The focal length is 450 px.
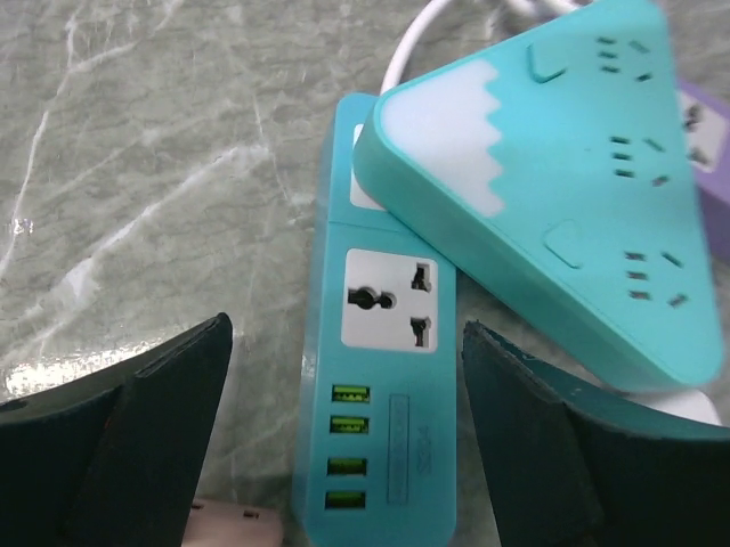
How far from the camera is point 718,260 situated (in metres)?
0.221

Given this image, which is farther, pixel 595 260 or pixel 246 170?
pixel 246 170

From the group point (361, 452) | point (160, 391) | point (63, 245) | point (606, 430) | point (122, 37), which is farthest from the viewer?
point (122, 37)

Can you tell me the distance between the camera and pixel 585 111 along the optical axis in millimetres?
151

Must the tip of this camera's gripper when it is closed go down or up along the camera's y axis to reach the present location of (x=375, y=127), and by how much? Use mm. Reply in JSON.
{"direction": "up", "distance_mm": 63}

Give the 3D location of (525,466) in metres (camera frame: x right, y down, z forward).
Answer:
(0.034, 0.039, 0.092)

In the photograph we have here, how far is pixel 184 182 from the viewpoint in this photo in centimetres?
18.4

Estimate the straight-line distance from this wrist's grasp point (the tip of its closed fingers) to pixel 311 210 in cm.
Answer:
6.4

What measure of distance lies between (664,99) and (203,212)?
0.181 m

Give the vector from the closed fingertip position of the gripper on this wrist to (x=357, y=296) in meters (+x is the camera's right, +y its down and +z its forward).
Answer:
(0.004, -0.011, 0.000)

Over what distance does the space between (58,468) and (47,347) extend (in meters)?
0.116

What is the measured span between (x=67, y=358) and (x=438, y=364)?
0.434ft

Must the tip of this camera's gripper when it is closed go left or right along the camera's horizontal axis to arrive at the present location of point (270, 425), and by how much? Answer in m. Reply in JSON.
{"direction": "left", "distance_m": 0.029}

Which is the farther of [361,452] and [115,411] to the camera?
[361,452]

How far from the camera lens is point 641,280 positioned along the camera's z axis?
13.8 cm

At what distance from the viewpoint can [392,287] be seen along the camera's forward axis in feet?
0.494

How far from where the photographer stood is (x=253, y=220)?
0.185 metres

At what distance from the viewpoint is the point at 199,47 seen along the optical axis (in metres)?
0.202

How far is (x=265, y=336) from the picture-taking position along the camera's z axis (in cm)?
17.4

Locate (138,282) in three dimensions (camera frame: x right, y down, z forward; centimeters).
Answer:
(-8.7, 0.2, 17.1)

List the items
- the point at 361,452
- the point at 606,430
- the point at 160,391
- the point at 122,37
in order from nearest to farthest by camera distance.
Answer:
the point at 606,430, the point at 160,391, the point at 361,452, the point at 122,37

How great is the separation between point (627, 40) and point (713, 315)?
0.105 metres

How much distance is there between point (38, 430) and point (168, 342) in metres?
0.055

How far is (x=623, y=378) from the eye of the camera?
145 mm

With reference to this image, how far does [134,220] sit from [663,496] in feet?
0.604

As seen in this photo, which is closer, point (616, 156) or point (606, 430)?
point (606, 430)

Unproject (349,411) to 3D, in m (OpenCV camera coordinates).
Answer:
(-0.004, 0.042, 0.137)
